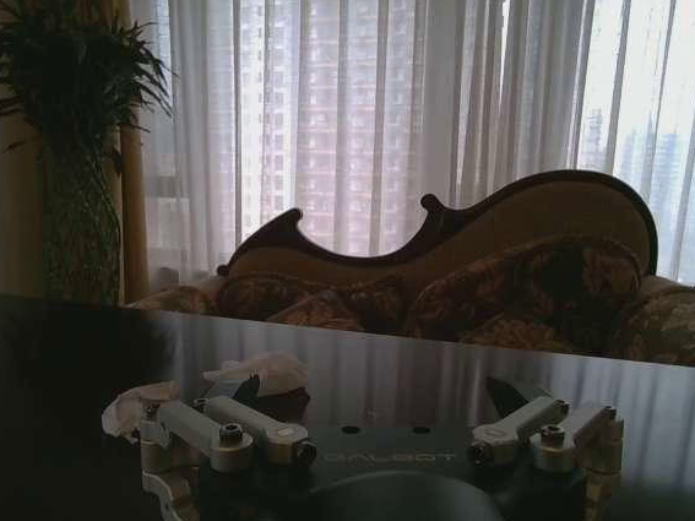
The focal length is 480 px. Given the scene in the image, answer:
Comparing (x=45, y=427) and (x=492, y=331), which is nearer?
(x=45, y=427)

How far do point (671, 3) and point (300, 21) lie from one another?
65.83 inches

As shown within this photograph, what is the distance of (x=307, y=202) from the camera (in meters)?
2.55

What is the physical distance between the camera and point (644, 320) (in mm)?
1314

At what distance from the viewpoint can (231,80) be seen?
8.420 ft

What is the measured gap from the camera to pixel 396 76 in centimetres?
236.3

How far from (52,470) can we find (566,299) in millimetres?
1437

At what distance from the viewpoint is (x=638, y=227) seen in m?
1.62

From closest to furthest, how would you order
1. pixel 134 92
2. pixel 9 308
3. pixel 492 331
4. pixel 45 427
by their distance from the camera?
pixel 45 427 < pixel 9 308 < pixel 492 331 < pixel 134 92

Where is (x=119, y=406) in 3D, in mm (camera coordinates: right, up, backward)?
(-193, -124, -402)

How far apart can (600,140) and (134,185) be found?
2.41m

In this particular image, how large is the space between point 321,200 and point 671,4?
5.858 feet

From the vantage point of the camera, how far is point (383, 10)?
232.4 cm

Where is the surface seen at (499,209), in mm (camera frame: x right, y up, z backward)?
(558, 189, -1756)

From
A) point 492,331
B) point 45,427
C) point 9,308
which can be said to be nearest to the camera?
point 45,427

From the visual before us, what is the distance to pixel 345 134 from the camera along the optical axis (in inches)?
96.84

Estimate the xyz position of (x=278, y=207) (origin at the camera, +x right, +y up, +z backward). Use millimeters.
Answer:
(-366, 283, -2580)

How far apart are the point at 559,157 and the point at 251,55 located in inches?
64.01

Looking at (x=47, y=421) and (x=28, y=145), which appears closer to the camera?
(x=47, y=421)

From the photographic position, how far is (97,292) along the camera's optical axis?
2.13 m

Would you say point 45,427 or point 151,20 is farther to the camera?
point 151,20

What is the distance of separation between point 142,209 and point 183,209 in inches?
8.92

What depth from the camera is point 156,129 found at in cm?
272.7
